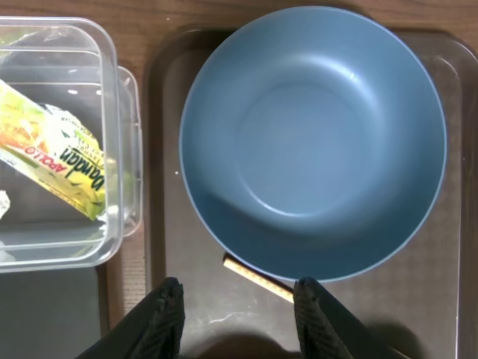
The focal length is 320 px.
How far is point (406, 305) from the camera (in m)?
0.30
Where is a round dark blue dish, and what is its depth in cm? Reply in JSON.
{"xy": [312, 140], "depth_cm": 28.3}
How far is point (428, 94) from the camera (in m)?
0.25
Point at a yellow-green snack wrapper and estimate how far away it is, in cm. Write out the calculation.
Position in the image: (36, 138)
Endpoints: (19, 171), (58, 108)
Apparent size = √((58 - 19)² + (171 - 108)²) = 74 px
True size ≈ 5.5 cm
Depth = focal length × true size / apparent size = 320 × 5.5 / 74 = 23.8 cm
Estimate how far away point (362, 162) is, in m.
0.29
